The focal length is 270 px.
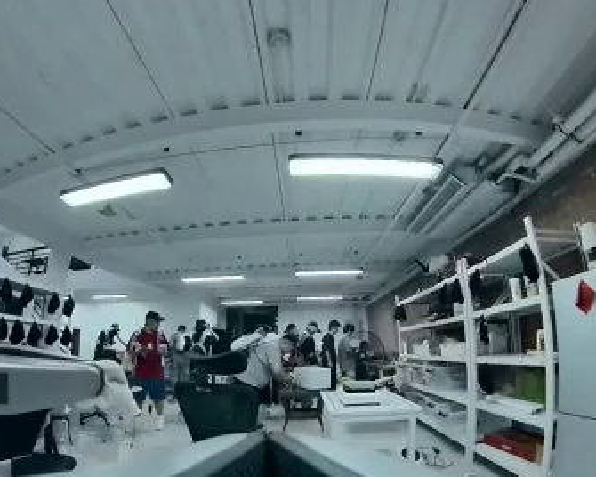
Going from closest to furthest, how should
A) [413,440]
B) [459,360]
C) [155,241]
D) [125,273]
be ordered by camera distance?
[413,440], [459,360], [155,241], [125,273]

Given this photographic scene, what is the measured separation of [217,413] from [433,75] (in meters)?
2.480

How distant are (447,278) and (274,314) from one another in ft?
10.251

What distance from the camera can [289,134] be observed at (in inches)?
89.96

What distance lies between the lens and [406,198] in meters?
3.207

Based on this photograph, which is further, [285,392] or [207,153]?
[285,392]

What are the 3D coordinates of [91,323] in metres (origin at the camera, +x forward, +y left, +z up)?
(4.464, 4.310, -1.579)

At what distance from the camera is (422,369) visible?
3.156 meters

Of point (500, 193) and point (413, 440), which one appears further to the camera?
point (500, 193)

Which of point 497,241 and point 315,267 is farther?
point 315,267

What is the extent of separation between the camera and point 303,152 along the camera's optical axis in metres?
2.499

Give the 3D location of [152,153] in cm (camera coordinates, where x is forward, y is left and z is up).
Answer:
(228.8, 130.3, 82.5)

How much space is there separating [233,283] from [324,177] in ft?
9.429

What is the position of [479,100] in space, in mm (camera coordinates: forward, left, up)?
(1864, -1381, 1109)

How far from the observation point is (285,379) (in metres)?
2.827

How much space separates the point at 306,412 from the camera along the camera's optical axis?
3.051m

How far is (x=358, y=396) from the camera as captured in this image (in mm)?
1568

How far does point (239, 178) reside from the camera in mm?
2831

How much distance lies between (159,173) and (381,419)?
2401mm

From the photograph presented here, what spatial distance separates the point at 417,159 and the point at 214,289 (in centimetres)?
399.2

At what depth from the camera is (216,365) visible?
1151 millimetres

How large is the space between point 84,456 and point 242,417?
7.737 ft

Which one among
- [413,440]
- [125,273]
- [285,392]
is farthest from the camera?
[125,273]
